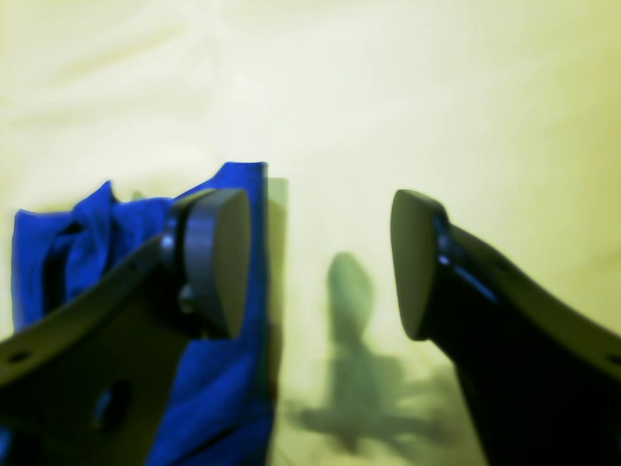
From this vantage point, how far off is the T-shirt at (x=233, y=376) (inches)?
8.0 inches
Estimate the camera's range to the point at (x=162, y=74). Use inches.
10.2 inches
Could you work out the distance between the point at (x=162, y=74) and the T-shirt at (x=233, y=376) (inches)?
8.3 inches
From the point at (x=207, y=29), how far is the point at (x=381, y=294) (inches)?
8.2 inches
